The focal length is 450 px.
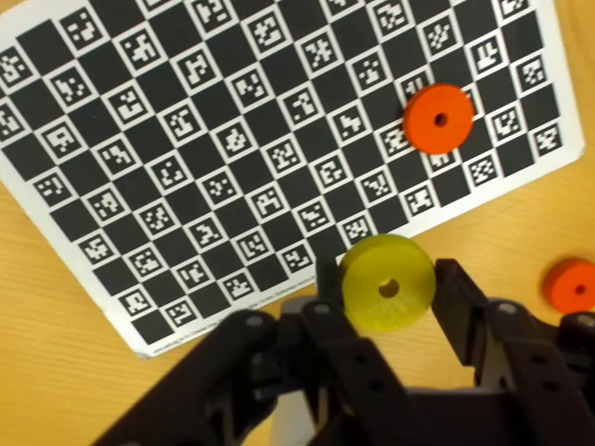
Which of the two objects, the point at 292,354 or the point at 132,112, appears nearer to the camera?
the point at 292,354

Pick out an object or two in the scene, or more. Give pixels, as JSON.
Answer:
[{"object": "orange ring", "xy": [439, 134]}, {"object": "yellow ring", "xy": [388, 267]}]

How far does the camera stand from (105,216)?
0.845 ft

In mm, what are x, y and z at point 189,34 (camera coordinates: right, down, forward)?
(-53, -93, 227)

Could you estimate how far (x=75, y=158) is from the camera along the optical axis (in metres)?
0.245

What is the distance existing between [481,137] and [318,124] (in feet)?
0.307

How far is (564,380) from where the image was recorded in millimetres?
90

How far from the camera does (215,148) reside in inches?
9.77

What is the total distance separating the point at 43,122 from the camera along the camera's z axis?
23.7 cm

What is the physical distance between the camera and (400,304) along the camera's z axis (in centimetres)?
16.6

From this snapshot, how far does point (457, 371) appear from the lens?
12.45 inches

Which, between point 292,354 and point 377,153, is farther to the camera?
point 377,153

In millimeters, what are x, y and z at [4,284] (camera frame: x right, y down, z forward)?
(-179, 38, 281)

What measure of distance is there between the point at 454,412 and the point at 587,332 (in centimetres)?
4.8

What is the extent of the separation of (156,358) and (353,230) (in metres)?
0.156

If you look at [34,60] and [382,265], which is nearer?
[382,265]

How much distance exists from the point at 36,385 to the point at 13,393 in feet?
0.054

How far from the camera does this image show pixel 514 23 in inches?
9.28
